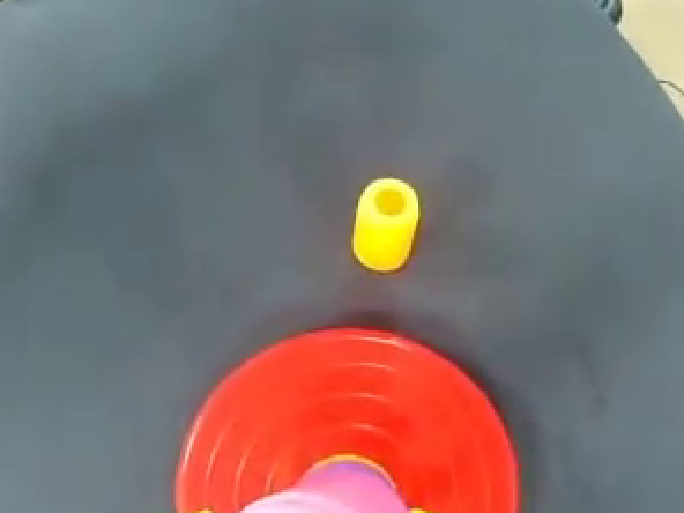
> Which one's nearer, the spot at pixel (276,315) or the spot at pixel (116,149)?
The spot at pixel (276,315)
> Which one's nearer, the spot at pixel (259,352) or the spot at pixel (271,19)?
The spot at pixel (259,352)
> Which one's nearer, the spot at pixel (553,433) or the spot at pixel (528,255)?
The spot at pixel (553,433)
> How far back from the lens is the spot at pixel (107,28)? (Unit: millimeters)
348mm
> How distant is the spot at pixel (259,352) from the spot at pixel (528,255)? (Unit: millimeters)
157mm
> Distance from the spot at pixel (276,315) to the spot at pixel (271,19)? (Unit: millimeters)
227mm
